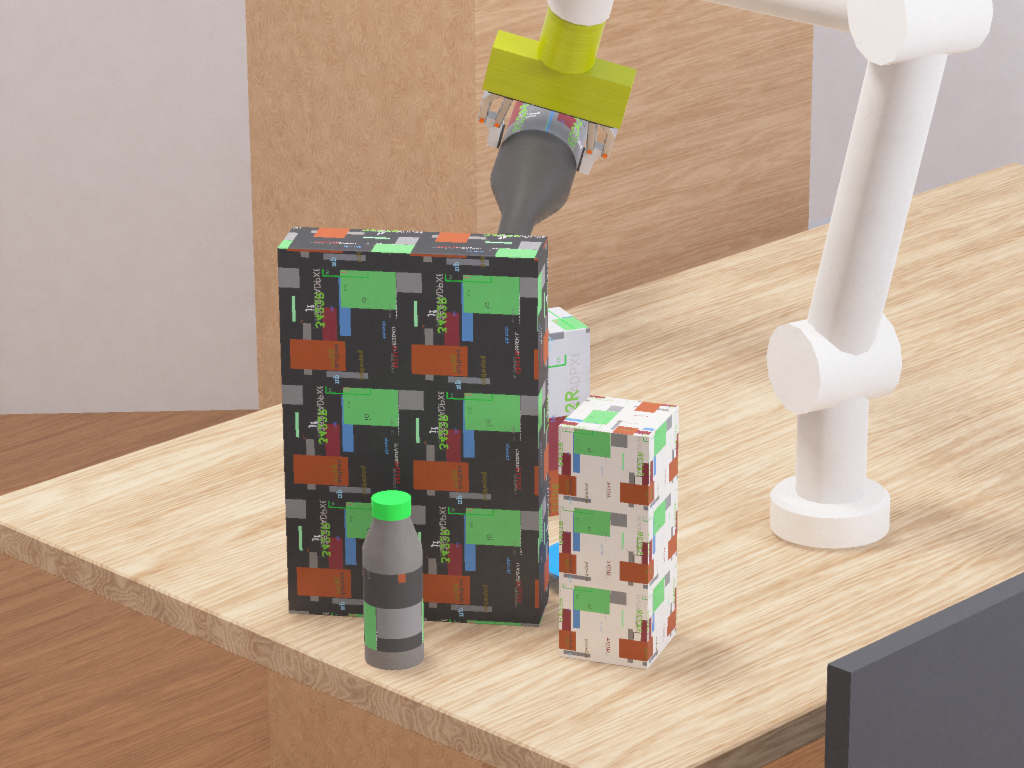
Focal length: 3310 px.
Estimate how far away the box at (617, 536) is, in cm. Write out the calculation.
True size ~ 20.4 cm
Opposite edges: (616, 664), (619, 399)
Size in pixels = sqrt((619 - 616)**2 + (664 - 399)**2) = 265 px
Depth = focal length * true size / size in pixels = 3310 * 20.4 / 265 = 254.8 cm
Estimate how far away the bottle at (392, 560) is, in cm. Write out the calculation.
True size ~ 13.9 cm
Opposite edges: (391, 491), (394, 669)
Size in pixels = sqrt((394 - 391)**2 + (669 - 491)**2) = 178 px
Depth = focal length * true size / size in pixels = 3310 * 13.9 / 178 = 258.5 cm
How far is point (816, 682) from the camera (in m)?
2.524
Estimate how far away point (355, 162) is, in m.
3.906
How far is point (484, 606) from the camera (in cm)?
262.5
